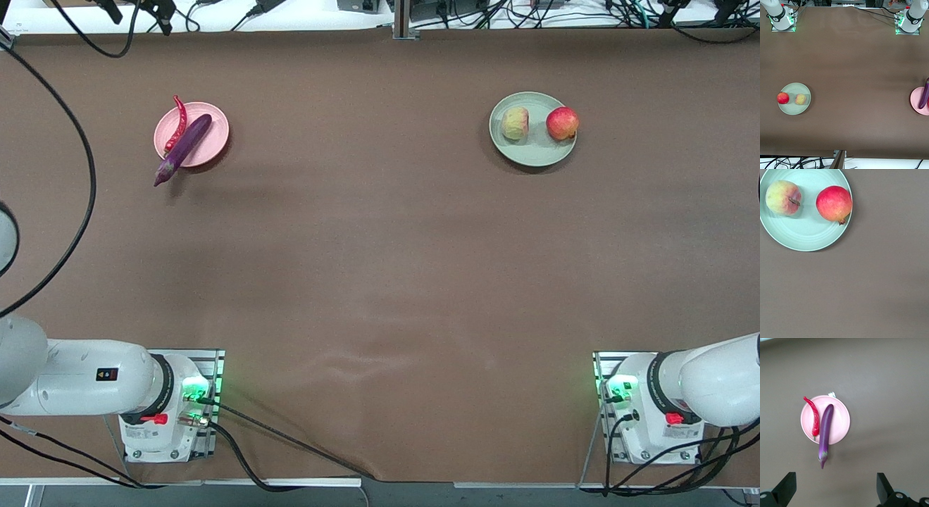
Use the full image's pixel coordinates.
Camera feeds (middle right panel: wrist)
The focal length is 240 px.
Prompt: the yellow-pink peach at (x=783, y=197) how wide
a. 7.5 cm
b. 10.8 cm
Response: a

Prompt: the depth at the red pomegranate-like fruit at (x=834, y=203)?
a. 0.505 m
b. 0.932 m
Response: a

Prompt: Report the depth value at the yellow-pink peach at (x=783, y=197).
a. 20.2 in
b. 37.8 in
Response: a

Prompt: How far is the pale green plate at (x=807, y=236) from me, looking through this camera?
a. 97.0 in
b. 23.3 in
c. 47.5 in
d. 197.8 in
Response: b

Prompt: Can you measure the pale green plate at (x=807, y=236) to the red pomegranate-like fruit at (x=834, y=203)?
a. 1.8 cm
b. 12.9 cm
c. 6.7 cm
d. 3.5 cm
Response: b

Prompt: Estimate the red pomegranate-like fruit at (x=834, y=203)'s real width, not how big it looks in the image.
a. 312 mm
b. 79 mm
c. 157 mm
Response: b

